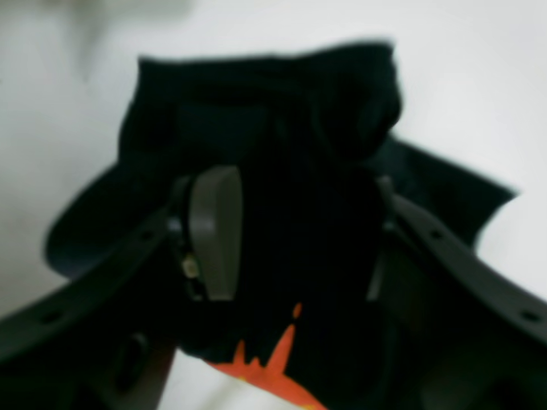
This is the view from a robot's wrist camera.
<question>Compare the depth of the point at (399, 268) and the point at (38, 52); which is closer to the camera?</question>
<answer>point at (399, 268)</answer>
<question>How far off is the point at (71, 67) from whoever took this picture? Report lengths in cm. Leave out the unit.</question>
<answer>26.0</answer>
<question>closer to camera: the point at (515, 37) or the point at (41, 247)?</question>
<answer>point at (41, 247)</answer>
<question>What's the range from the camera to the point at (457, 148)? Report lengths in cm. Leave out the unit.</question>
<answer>22.7</answer>
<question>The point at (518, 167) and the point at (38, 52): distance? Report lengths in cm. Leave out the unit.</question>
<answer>39.0</answer>
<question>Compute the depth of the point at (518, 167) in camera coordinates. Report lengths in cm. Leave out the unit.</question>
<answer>22.1</answer>
